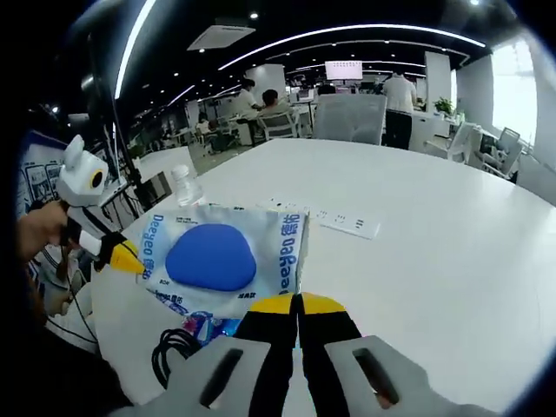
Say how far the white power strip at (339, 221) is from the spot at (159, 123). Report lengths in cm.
644.9 cm.
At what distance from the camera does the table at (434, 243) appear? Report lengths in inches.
10.8 in.
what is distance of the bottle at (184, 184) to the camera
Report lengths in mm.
295 mm.
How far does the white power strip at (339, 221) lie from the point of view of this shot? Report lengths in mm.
373 mm.
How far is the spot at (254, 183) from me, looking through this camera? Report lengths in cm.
58.2 cm.
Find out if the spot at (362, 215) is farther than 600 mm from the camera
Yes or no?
No.
